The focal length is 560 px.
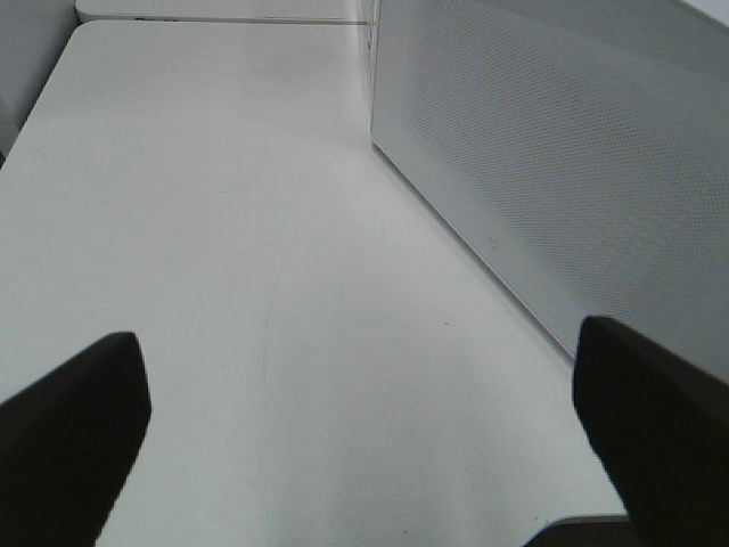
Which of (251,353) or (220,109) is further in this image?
(220,109)

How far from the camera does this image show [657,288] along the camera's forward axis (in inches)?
12.42

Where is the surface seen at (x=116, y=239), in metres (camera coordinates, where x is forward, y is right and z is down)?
(0.471, -0.204, -0.007)

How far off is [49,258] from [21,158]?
133mm

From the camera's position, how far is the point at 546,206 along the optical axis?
1.207 ft

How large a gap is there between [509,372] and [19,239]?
1.328 ft

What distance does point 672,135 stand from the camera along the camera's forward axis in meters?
0.272

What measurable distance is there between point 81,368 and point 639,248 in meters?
0.298

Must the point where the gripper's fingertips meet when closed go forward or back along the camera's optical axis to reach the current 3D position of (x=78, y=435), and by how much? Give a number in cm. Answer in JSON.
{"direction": "back", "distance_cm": 2.6}

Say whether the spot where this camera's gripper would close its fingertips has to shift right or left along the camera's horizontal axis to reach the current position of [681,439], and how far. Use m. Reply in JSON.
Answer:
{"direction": "right", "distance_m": 0.049}

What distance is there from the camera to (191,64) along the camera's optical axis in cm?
63.6

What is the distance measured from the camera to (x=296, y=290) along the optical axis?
1.468ft

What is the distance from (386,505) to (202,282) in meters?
0.218

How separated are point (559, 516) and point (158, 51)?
60.6cm

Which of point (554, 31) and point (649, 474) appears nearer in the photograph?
point (649, 474)

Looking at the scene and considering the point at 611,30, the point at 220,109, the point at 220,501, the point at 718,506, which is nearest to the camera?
the point at 718,506

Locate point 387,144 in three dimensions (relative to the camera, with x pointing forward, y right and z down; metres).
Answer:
(0.519, 0.024, -0.097)

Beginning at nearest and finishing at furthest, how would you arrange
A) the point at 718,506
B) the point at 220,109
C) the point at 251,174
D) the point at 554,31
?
the point at 718,506
the point at 554,31
the point at 251,174
the point at 220,109

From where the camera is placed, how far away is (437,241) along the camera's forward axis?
1.596 ft

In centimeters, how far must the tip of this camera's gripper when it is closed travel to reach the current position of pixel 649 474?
5.5

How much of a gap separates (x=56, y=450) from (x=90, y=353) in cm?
2.1

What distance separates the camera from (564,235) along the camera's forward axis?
0.364 metres

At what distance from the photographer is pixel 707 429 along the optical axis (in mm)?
81

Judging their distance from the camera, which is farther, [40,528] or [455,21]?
[455,21]

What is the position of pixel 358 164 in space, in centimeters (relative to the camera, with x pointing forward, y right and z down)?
(54.4, -0.4, -8.2)

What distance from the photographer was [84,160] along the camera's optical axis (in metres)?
0.530

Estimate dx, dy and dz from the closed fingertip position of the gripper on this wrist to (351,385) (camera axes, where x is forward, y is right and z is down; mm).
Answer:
(277, -8, 65)
